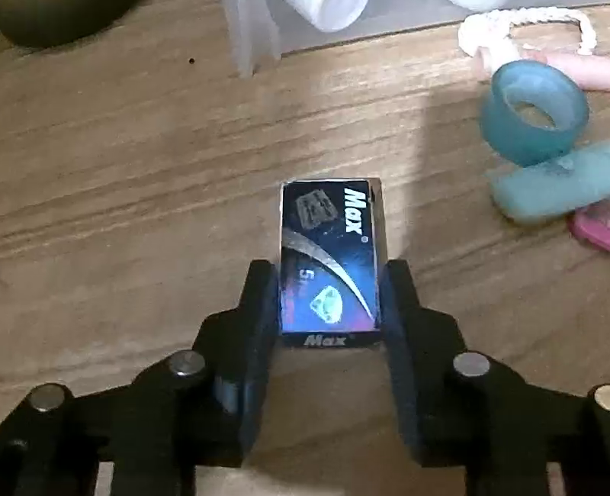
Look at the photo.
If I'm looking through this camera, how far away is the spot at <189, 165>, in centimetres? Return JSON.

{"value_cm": 15.6}

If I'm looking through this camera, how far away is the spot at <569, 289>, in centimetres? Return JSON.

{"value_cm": 13.1}

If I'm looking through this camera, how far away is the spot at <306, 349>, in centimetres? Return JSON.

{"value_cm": 12.8}

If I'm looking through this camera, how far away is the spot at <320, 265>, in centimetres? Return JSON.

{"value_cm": 12.8}

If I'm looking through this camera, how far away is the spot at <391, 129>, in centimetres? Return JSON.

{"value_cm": 16.1}

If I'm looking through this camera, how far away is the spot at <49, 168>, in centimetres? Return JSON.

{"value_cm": 15.7}

